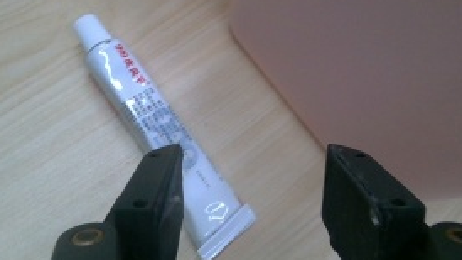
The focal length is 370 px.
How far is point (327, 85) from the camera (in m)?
0.166
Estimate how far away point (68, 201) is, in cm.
16.9
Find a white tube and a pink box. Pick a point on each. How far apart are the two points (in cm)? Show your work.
White tube: pixel (218, 218), depth ≈ 17.2 cm
Pink box: pixel (408, 43), depth ≈ 12.0 cm
Offset across the image ≈ 9.2 cm
Depth offset = 17.2 − 12.0 = 5.2 cm
Straight-line distance = √(offset across the image² + depth offset²) = √(9.2² + 5.2²) = 10.6 cm
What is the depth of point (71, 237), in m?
0.070
